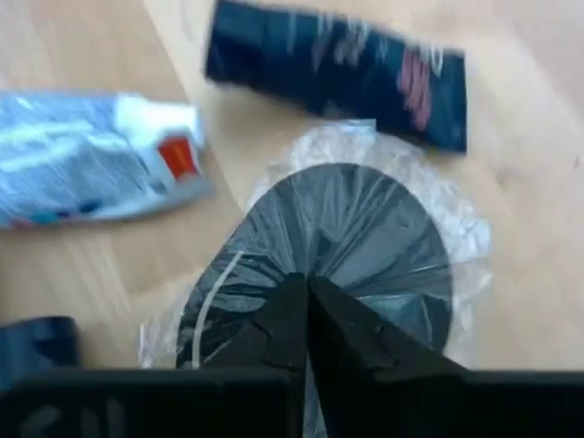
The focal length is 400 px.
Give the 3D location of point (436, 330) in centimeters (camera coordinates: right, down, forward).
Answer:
(4.5, 3.5, 12.6)

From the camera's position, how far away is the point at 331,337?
0.077 m

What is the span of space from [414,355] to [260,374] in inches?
1.44

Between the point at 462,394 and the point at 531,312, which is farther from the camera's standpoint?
the point at 531,312

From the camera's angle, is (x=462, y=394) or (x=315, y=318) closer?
(x=462, y=394)

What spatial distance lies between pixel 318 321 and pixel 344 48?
0.095 meters

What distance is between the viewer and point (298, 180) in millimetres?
127

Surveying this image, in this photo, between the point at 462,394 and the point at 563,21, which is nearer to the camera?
the point at 462,394

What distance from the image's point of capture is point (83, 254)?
137 millimetres

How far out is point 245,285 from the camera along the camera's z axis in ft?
0.385

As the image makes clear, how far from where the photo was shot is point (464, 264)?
13.5 centimetres

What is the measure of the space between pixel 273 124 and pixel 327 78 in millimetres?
30

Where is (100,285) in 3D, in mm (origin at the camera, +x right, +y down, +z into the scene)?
(-68, 23, 134)

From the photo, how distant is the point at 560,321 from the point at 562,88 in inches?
3.77

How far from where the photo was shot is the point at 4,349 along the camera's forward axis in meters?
0.103

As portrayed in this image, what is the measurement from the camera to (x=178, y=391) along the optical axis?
34 mm

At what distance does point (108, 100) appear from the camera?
13.5cm

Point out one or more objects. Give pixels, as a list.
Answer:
- clear wrap (240,274)
